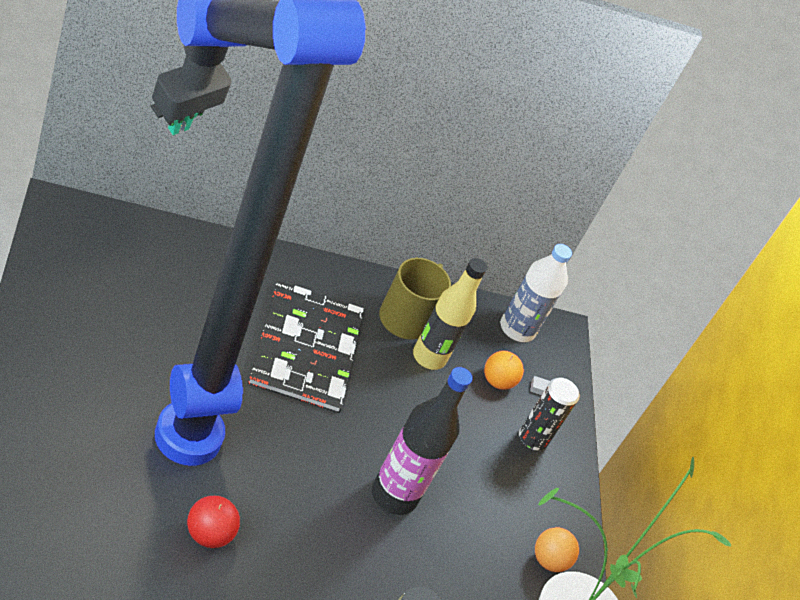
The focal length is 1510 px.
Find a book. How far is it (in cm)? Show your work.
Position in the image: (307, 346)
Edges: (262, 333), (352, 359)
Size in pixels = √((352 - 262)² + (359 - 333)²) = 94 px
True size ≈ 15.2 cm
Depth = focal length × true size / size in pixels = 1510 × 15.2 / 94 = 244.2 cm
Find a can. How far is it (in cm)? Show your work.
Position in the image: (549, 414)
Edges: (535, 405), (562, 423)
Size in pixels = √((562 - 535)² + (423 - 405)²) = 32 px
True size ≈ 5.1 cm
Depth = focal length × true size / size in pixels = 1510 × 5.1 / 32 = 240.7 cm
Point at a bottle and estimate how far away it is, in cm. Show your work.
Position in the image: (421, 448)
Edges: (403, 427), (448, 452)
Size in pixels = √((448 - 403)² + (452 - 427)²) = 51 px
True size ≈ 7.4 cm
Depth = focal length × true size / size in pixels = 1510 × 7.4 / 51 = 219.1 cm
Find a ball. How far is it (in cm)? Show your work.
Position in the image: (556, 549)
Edges: (535, 550), (578, 550)
Size in pixels = 578 - 535 = 43 px
True size ≈ 6.5 cm
Depth = focal length × true size / size in pixels = 1510 × 6.5 / 43 = 228.3 cm
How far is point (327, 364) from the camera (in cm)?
242.9
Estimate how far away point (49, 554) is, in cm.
206.7
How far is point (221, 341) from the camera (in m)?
2.064
